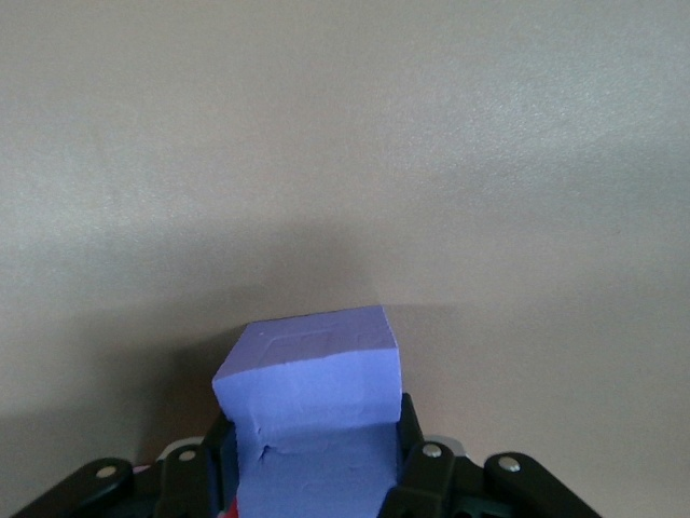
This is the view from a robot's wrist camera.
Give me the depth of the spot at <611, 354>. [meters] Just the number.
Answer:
0.186
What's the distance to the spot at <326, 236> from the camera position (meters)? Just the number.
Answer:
0.182
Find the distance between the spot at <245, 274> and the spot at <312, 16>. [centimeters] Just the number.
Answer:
11.2
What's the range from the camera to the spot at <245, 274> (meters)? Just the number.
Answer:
0.186
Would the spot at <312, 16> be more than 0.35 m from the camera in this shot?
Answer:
no
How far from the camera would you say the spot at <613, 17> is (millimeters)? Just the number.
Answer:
165
